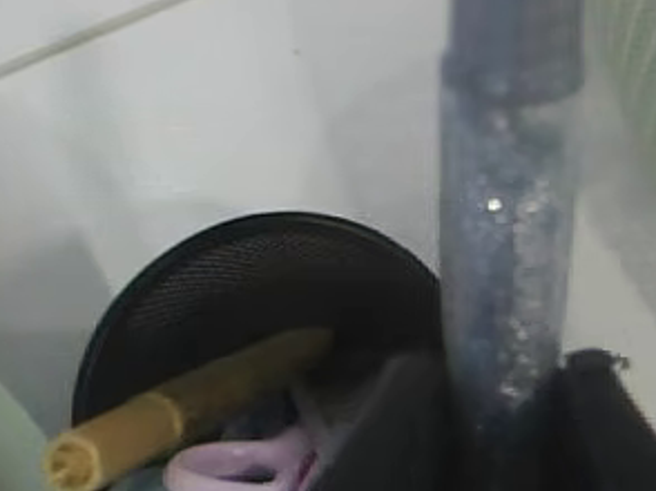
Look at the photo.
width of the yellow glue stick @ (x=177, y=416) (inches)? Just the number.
0.5
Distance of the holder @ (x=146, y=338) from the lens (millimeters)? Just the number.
238
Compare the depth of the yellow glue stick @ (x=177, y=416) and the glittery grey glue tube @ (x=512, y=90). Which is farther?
yellow glue stick
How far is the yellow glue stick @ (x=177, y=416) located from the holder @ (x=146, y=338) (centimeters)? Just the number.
2.1
